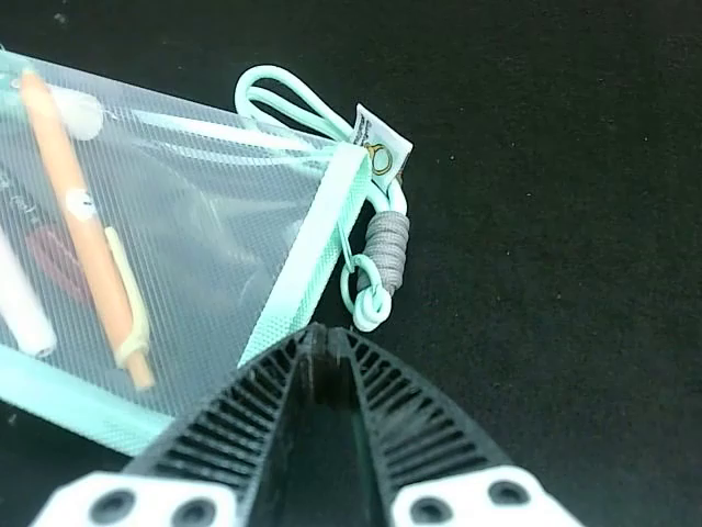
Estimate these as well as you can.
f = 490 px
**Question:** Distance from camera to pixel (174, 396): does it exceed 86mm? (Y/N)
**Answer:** Y

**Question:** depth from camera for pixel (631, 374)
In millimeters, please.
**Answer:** ~181mm

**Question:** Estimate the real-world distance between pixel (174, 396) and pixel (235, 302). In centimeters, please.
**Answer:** ~3.9cm

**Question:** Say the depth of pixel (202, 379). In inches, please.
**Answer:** ~6.9in

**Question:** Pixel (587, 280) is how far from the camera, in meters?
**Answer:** ~0.199m

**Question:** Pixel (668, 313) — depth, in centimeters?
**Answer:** ~19.3cm

